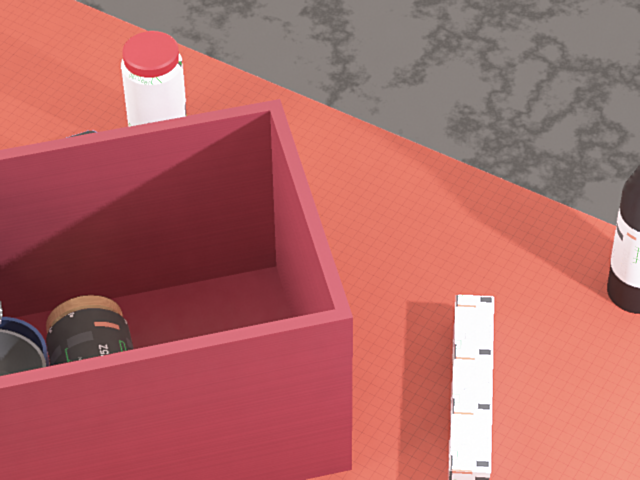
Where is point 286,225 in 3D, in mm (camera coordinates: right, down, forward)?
(-31, -13, 1772)

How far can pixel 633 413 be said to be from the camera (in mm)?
1782

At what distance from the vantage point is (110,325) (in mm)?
1760

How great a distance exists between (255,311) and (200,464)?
0.225 meters

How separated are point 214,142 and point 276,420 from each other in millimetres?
265

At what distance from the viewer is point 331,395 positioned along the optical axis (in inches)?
64.98

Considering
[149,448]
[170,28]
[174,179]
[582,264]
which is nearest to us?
[149,448]

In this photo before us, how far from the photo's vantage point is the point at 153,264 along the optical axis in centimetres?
185.0

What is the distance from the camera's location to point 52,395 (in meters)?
1.556

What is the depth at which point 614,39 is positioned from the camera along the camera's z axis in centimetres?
347.8

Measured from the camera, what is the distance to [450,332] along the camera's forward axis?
184.5 cm

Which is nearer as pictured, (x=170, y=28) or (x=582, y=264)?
(x=582, y=264)

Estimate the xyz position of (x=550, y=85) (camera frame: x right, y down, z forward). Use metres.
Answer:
(0.406, -0.272, 3.403)

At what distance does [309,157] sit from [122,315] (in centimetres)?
30.1

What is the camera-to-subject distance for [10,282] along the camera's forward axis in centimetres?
181.9

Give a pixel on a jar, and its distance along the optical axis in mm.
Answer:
(152, 78), 1912 mm

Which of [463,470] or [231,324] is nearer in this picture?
[463,470]

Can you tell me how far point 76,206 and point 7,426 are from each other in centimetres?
26.7
